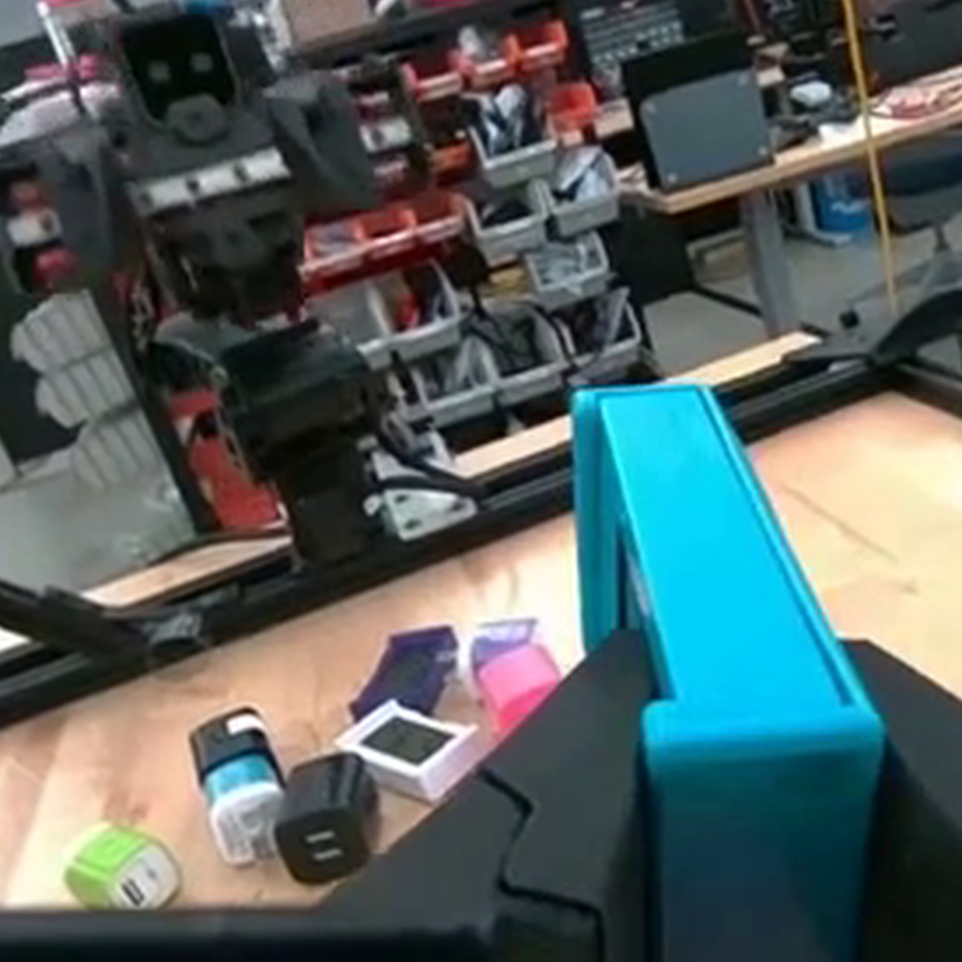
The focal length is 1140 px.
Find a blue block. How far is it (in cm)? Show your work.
Location: (704, 704)
Edge pixels: (642, 732), (862, 691)
Apparent size = sqrt((862 - 642)^2 + (732 - 691)^2) = 224 px
Real size: about 1.6 cm
Distance = focal length * real size / apparent size = 1140 * 1.6 / 224 = 8.1 cm
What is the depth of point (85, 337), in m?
2.543
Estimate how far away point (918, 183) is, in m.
3.069
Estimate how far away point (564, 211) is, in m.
2.225
